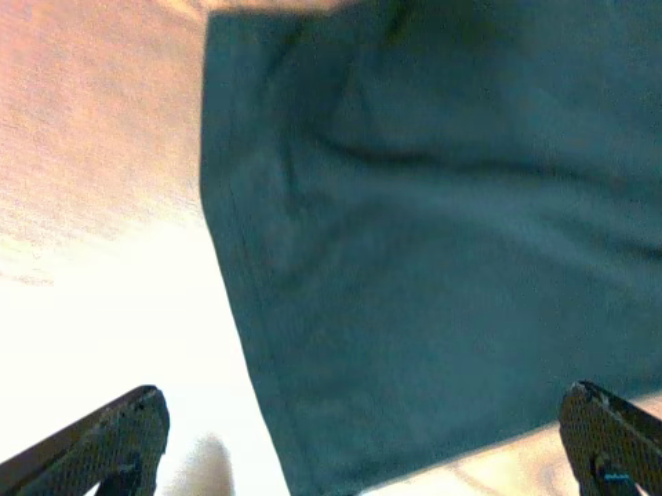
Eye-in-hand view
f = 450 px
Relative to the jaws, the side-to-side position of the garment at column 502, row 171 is 4 inches to the right.
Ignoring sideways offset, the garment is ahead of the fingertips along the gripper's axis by 9 inches.
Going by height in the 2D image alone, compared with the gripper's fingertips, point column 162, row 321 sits higher.
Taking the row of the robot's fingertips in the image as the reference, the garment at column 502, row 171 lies above it.
